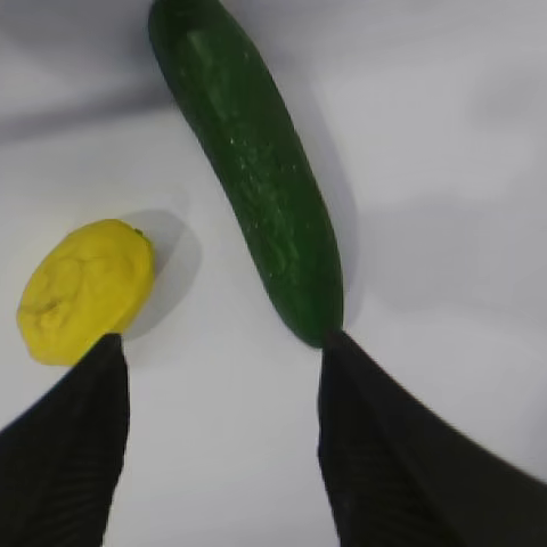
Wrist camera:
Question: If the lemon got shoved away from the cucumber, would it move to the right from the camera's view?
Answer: no

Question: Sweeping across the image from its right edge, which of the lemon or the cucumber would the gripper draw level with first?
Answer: the cucumber

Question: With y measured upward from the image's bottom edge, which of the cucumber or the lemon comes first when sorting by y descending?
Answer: the cucumber

